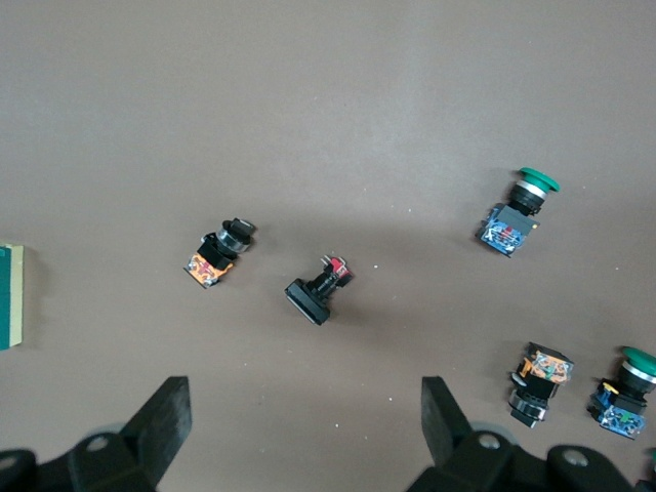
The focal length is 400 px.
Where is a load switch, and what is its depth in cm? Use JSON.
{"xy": [9, 297], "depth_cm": 45.0}
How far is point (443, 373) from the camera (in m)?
0.413
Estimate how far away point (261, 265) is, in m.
0.423
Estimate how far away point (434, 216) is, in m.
0.393
